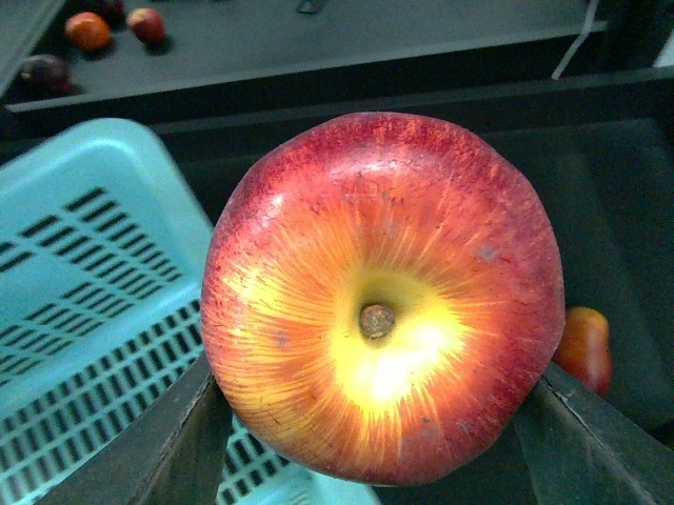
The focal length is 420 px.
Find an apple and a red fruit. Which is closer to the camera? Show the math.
Apple: at (382, 295), depth ≈ 7.4 cm
Red fruit: at (583, 355), depth ≈ 42.7 cm
Compare the depths: 7.4 < 42.7
Closer: apple
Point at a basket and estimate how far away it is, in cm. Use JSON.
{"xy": [106, 228], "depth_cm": 28.0}
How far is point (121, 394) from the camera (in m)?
0.360
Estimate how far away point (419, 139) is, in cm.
6.8
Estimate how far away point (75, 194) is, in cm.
24.0
